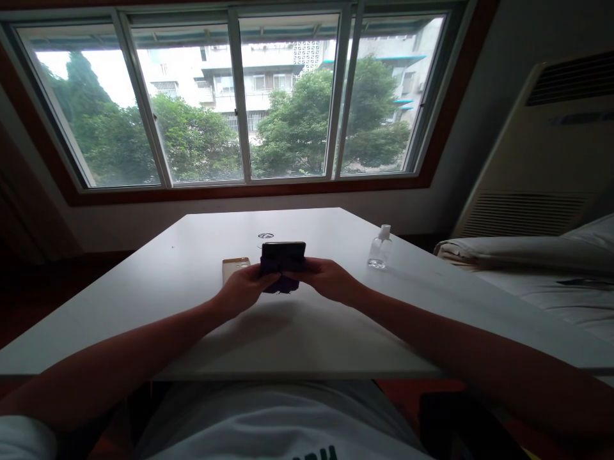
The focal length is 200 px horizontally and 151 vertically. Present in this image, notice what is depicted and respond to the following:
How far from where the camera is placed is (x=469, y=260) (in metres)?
1.43

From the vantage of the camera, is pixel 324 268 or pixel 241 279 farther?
pixel 324 268

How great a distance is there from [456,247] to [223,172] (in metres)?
7.01

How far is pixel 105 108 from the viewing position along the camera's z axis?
384.3 cm

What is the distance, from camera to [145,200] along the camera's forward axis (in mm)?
1560

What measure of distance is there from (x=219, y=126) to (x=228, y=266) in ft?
29.55

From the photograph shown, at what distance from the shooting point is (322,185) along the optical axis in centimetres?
188.3

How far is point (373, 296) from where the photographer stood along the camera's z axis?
0.34 m

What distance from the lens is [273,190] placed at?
5.865 ft

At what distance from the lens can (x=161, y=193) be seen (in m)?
1.54

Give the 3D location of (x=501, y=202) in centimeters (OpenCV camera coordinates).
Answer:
(158.4, -31.7, 222.2)

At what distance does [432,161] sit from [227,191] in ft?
6.08

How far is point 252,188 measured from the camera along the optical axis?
1730mm

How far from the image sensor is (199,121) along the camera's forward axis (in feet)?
21.25

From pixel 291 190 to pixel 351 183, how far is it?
530mm

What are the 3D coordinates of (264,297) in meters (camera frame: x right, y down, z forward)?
(-0.086, 0.183, 0.399)

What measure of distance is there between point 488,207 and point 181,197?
269.1cm

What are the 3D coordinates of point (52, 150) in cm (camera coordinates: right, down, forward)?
(-197.9, -84.2, 108.7)

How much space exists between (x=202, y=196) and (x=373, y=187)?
162.2 centimetres
